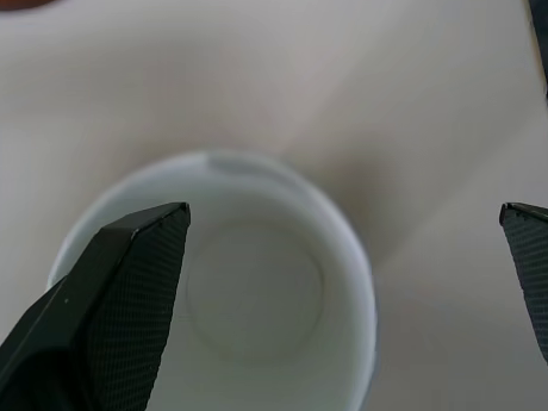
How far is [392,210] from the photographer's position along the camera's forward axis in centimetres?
19.0

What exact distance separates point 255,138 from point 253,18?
54 mm

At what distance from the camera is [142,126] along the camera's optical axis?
202 mm

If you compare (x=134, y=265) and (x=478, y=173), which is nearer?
(x=134, y=265)

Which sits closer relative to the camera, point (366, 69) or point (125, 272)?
point (125, 272)

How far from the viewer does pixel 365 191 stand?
0.192 m

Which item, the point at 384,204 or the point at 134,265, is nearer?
the point at 134,265

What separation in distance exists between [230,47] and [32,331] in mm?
164

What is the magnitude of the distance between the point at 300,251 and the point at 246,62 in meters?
0.084

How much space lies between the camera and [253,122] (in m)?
0.199

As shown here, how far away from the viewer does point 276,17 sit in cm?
20.0

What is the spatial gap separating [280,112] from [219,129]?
1.05 inches

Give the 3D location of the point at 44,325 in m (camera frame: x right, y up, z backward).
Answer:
(-0.030, -0.016, -0.063)

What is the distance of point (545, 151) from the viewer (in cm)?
18.8

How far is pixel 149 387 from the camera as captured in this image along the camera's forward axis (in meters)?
0.081

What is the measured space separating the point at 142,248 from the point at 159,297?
0.012 m

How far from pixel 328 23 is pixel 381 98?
0.132ft

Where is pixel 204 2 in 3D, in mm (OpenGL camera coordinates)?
(-31, 90, -204)

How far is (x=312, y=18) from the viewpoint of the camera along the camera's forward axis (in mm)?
199

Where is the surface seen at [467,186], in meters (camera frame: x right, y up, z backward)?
(0.079, 0.008, -0.189)

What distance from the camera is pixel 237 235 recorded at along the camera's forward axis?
0.637 feet
